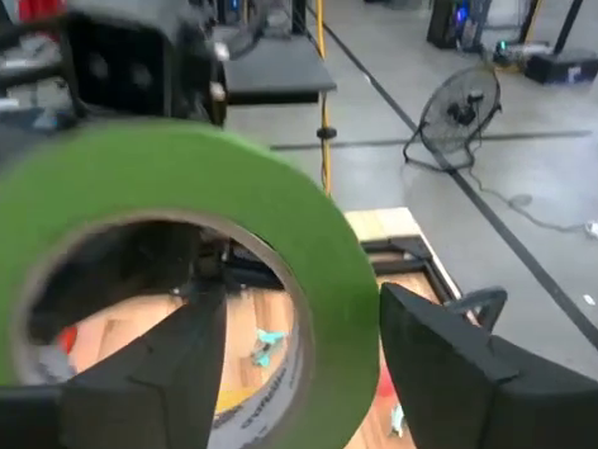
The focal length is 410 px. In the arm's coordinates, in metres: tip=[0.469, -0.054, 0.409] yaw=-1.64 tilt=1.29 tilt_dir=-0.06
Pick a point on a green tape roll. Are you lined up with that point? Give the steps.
Green tape roll: pixel (141, 169)
Spot straight below the gripper: (304, 326)
Offset right in the image ~ -0.040 m
Offset up in the image ~ 0.011 m
Image right, in the arm's axes = (cos(yaw), sin(yaw)) = (cos(-1.64), sin(-1.64)) = (-0.069, -0.998)
Image up, in the arm's axes = (-sin(yaw), cos(yaw)) = (0.998, -0.069)
Move = offset right * image right + offset up * image up = -0.040 * (-0.069, -0.998) + 0.011 * (0.998, -0.069) = (0.014, 0.039) m
Goal = tip + move = (0.469, -0.054) + (0.014, 0.039) = (0.483, -0.015) m
Distance to move = sqrt(0.014**2 + 0.039**2) = 0.041 m
Lined up (within 0.02 m)? 0.041 >= 0.02, so no
